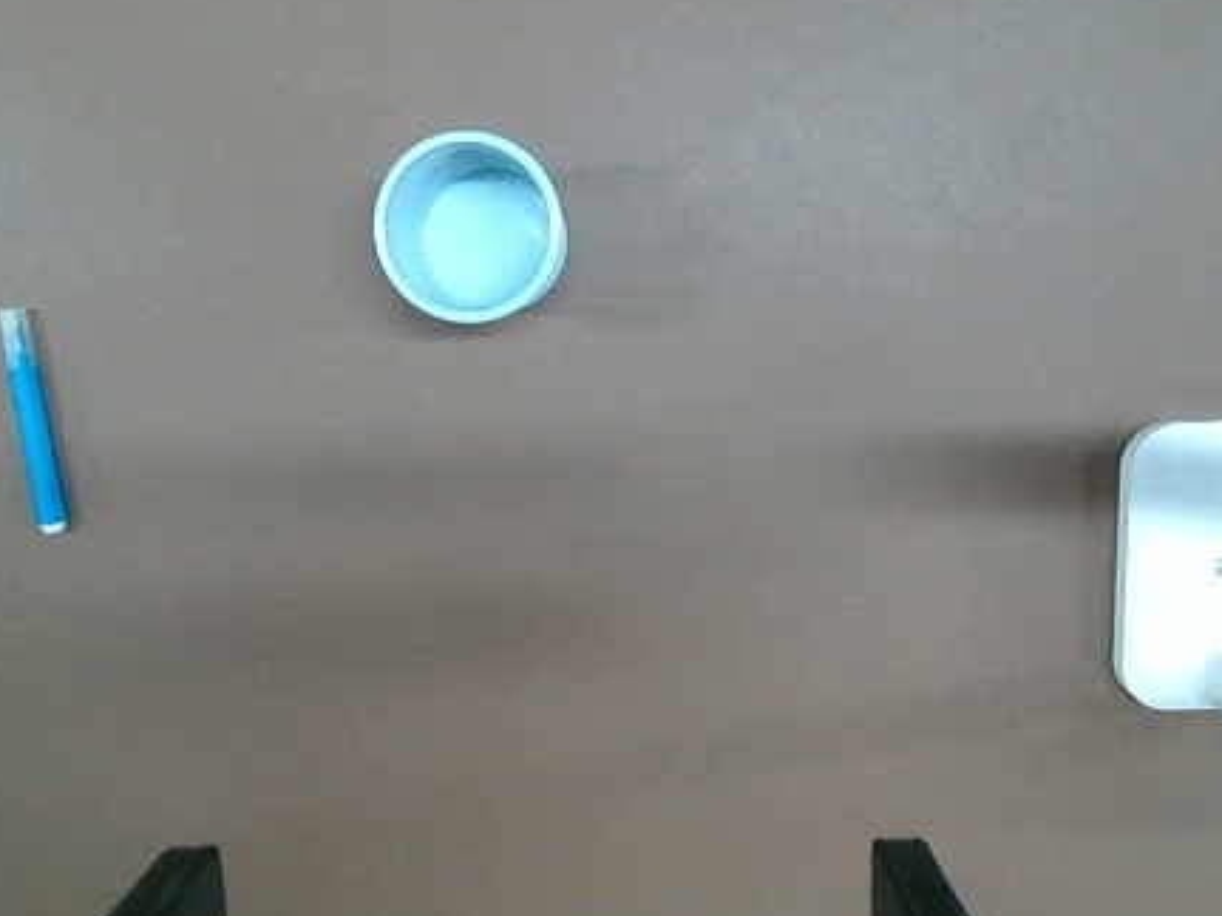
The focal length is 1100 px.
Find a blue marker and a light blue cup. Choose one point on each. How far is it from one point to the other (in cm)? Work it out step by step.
Blue marker: at (21, 344), depth ~ 63.0 cm
Light blue cup: at (466, 202), depth ~ 60.1 cm
Difference across the image ~ 27.2 cm
Depth difference = 63.0 - 60.1 = 2.9 cm
Distance = sqrt(difference across the image**2 + depth difference**2) = sqrt(27.2**2 + 2.9**2) = 27.4 cm
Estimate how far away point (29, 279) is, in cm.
62.9
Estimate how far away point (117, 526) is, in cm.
65.2
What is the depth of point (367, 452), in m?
0.640
